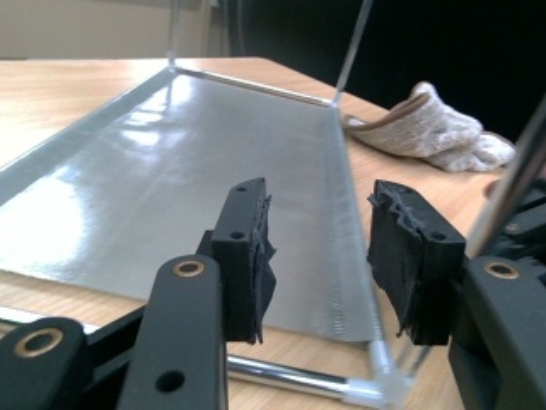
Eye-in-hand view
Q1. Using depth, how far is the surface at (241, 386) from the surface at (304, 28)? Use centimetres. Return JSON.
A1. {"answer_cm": 142.8}

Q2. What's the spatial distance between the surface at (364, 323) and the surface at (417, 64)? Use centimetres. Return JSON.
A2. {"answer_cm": 108.1}

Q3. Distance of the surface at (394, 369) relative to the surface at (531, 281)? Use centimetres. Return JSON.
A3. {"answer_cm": 14.7}

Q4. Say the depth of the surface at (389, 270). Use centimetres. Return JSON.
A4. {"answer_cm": 9.5}

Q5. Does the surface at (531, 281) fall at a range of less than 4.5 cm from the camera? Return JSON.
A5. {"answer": false}

